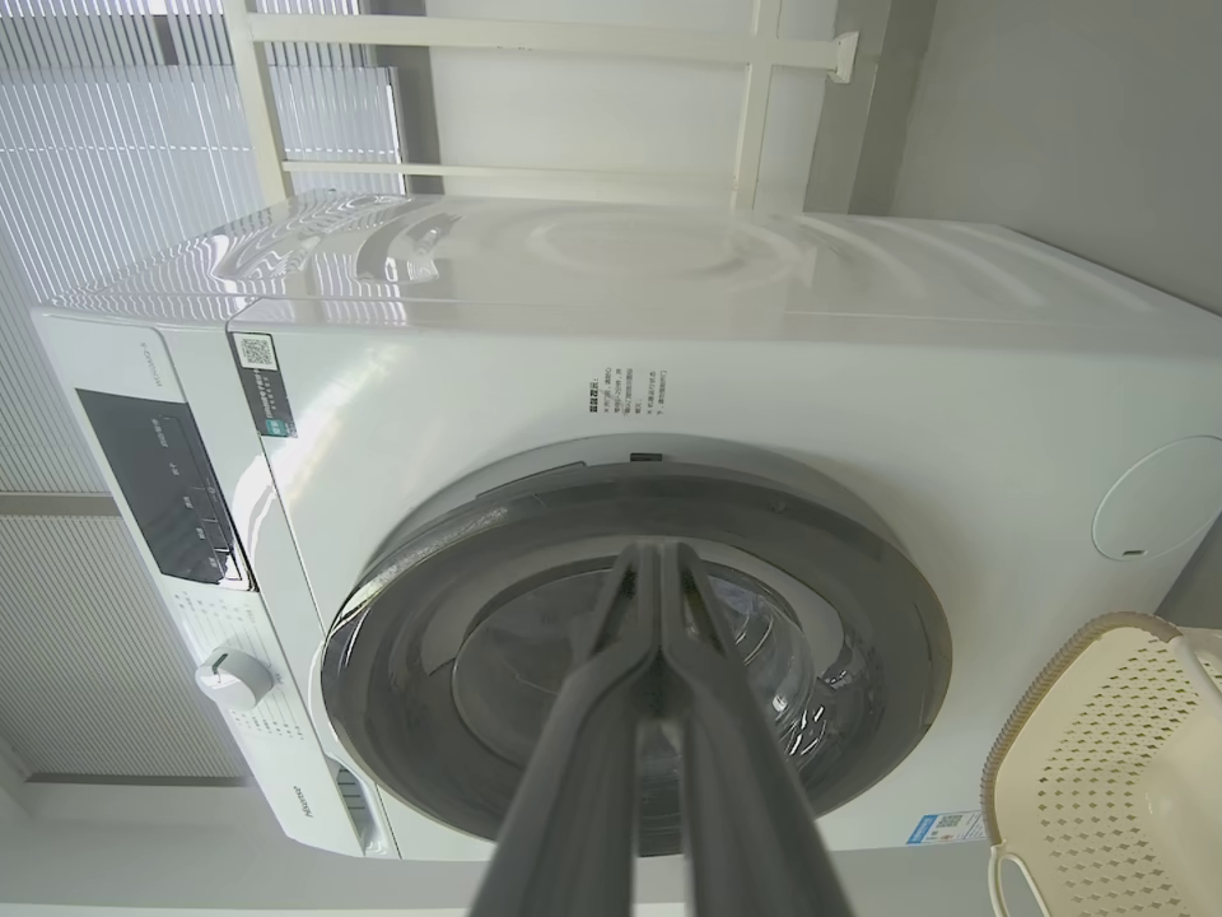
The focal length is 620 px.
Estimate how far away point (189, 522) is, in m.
0.408
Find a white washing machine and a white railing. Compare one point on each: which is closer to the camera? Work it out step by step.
White washing machine: at (419, 392), depth ≈ 35.8 cm
White railing: at (759, 49), depth ≈ 90.2 cm
Comparison: 35.8 < 90.2
Closer to the camera: white washing machine
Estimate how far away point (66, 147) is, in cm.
95.0
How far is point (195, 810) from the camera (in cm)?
155.7
